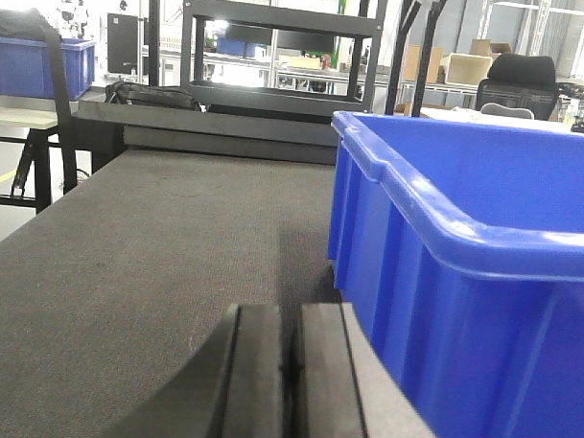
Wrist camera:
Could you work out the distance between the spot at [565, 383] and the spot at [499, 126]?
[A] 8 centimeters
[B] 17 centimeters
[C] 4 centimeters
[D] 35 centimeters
D
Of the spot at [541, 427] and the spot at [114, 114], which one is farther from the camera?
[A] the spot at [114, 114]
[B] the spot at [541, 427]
A
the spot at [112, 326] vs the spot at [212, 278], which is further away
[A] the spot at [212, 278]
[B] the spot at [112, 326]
A
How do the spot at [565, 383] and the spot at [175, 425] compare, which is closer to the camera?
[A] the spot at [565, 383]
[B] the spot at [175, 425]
B
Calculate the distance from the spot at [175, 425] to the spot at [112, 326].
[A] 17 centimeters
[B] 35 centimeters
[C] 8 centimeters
B
